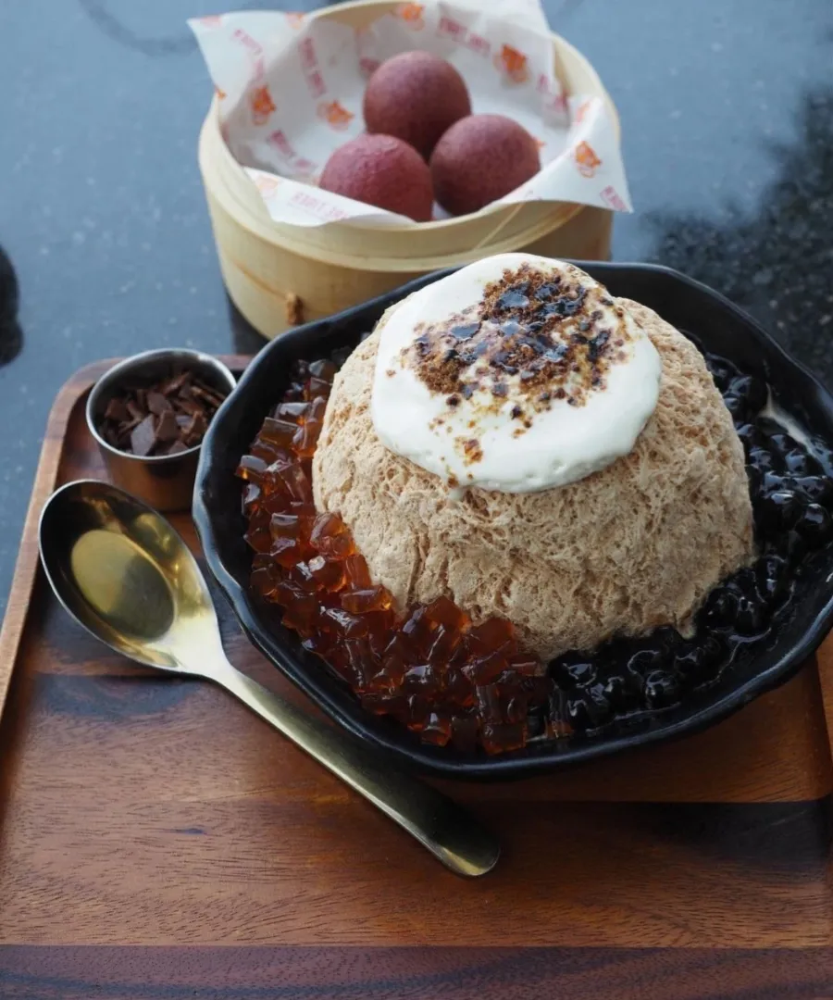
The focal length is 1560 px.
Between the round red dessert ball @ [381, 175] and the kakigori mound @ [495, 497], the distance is 188 mm.
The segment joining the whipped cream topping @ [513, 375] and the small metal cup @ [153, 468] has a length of 153 mm.
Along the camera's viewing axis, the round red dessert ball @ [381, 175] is 594 mm out.
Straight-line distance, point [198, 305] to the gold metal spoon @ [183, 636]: 200 mm.
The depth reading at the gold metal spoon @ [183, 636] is 527 mm.
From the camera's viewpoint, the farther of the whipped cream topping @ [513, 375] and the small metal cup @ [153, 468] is the small metal cup.
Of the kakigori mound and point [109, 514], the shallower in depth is the kakigori mound.
